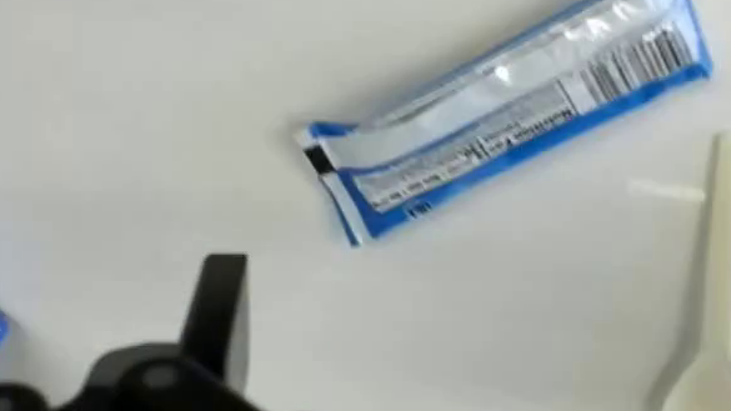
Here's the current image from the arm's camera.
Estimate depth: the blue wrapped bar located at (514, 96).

It's about 11.5 in away.

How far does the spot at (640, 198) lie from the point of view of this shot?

Close to 13.0 in.

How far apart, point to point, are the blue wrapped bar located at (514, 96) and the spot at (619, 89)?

1.3 in or so.

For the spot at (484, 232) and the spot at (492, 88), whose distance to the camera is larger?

I think the spot at (484, 232).

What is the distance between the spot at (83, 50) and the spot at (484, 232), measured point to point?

Looks like 6.2 in.

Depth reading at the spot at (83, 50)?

I'd estimate 12.0 in.

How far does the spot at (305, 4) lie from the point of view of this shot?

About 11.6 in.

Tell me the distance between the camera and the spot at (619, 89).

Around 11.7 in.

